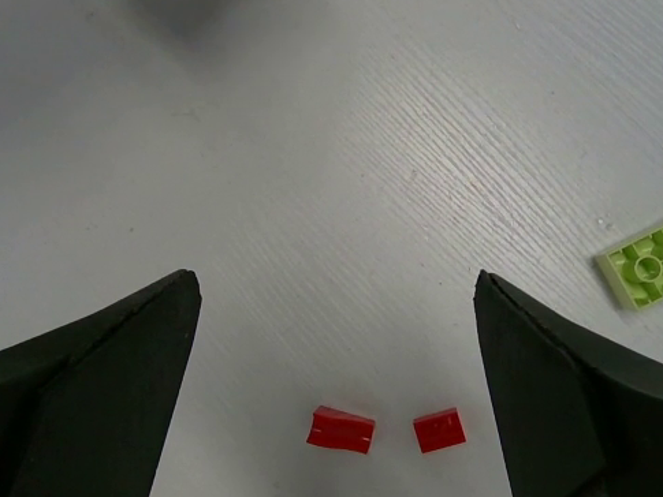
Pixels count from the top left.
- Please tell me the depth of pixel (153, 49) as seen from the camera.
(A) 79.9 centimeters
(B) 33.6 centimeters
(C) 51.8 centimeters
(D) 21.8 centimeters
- B
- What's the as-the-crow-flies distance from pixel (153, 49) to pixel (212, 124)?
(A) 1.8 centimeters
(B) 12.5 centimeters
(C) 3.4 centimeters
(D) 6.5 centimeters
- D
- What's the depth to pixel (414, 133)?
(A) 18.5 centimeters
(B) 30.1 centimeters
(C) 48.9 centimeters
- B
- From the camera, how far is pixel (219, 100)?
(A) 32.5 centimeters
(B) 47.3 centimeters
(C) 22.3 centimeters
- A
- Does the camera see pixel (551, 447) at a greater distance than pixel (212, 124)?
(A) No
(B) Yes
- A
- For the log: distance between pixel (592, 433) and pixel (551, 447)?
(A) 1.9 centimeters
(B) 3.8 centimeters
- A
